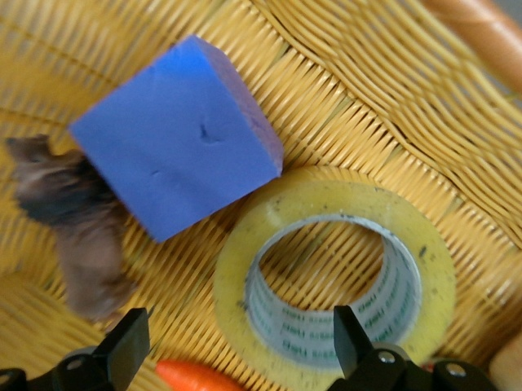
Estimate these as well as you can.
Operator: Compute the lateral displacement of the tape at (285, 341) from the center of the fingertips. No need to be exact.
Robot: right: 2 cm
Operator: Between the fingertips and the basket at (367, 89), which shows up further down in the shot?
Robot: the fingertips
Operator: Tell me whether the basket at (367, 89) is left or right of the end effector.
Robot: right
